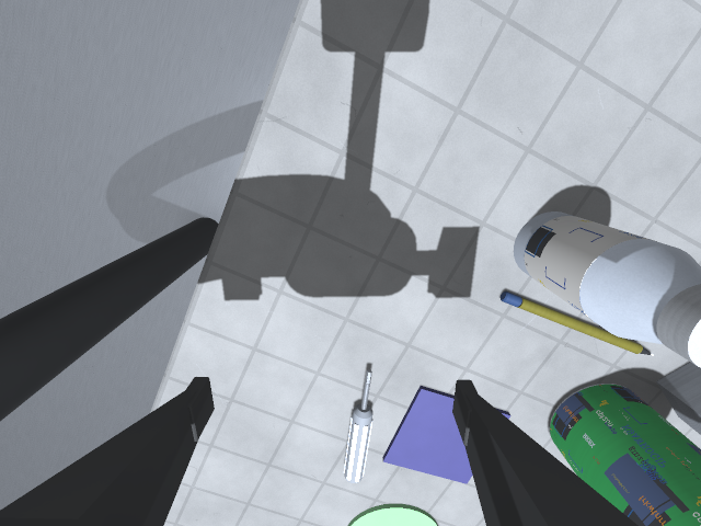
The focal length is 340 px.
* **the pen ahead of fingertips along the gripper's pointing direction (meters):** 0.094
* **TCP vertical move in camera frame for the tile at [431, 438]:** down
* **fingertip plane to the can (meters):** 0.041
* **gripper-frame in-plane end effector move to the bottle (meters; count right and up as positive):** [0.124, 0.049]
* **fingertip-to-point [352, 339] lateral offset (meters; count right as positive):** 0.008
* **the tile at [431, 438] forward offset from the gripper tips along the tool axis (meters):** 0.093
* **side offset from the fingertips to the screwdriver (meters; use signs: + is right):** 0.014
